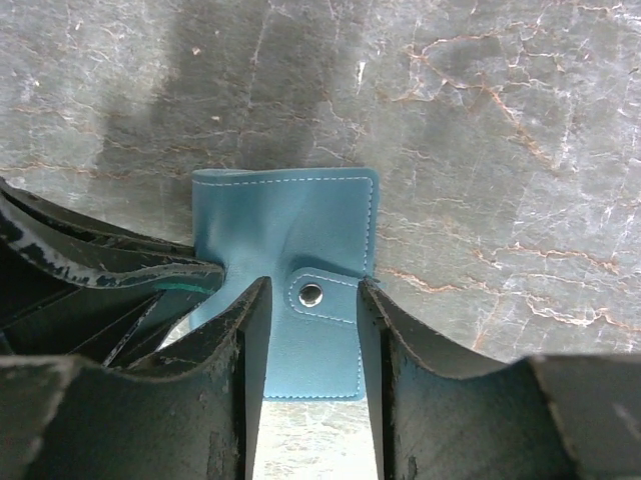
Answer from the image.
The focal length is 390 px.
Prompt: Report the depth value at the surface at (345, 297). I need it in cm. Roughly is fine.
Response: 16 cm

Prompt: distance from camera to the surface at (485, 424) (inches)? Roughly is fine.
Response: 2 in

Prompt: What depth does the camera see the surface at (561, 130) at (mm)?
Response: 170 mm

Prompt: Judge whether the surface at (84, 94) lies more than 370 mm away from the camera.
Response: No

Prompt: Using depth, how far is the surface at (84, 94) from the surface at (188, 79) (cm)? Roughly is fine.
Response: 4 cm

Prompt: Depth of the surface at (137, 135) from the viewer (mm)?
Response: 160 mm

